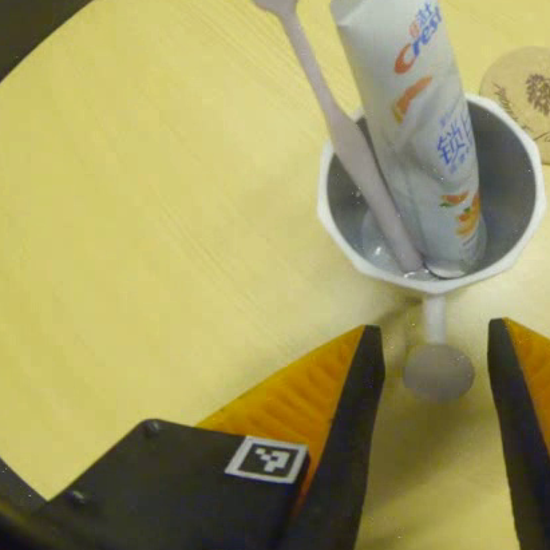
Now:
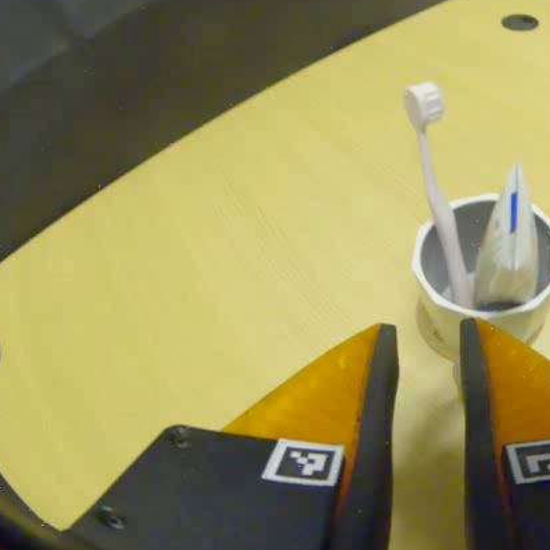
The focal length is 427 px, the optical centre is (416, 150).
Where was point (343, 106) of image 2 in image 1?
out of view
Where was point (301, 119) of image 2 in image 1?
out of view
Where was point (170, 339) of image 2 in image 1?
[157, 176]
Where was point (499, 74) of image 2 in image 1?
out of view
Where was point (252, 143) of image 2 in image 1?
out of view
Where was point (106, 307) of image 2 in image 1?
[68, 158]
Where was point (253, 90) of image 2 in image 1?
out of view
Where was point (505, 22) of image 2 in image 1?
out of view
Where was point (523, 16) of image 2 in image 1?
out of view
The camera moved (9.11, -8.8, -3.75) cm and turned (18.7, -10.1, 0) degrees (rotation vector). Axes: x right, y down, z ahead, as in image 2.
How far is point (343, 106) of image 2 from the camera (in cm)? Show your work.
Match in image 1: out of view, so can't triangulate
Estimated depth ≈ 54.7 cm
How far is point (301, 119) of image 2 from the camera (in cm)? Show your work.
Match in image 1: out of view, so can't triangulate
Estimated depth ≈ 53.7 cm
